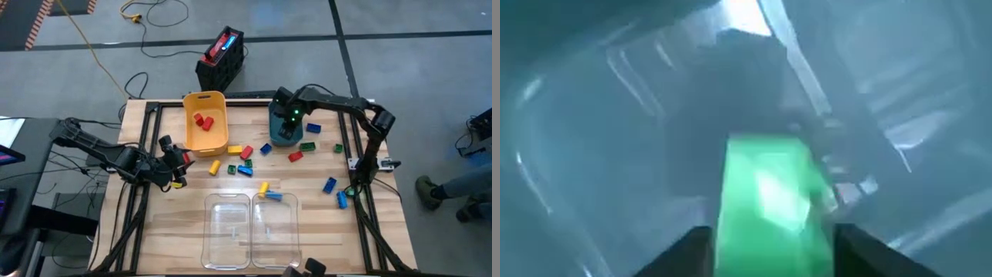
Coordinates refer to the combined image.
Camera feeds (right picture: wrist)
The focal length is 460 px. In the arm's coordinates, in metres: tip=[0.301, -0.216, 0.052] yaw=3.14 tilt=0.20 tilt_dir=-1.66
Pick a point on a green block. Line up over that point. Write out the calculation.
Green block: pixel (765, 236)
Spot straight below the gripper: (768, 245)
Offset right in the image ≈ -0.002 m
Offset up in the image ≈ 0.004 m
Image right, in the arm's axes = (cos(yaw), sin(yaw)) = (cos(3.14), sin(3.14)) = (-1.000, 0.002)
Image up, in the arm's axes = (-sin(yaw), cos(yaw)) = (-0.002, -1.000)
Move = offset right · image right + offset up · image up = -0.002 · (-1.000, 0.002) + 0.004 · (-0.002, -1.000) = (0.002, -0.004) m
Goal = tip + move = (0.301, -0.216) + (0.002, -0.004) = (0.303, -0.220) m
Length of the move = √(0.002² + (-0.004)²) = 0.004 m
Lined up before the move (within 0.02 m)? 0.004 < 0.02, so yes
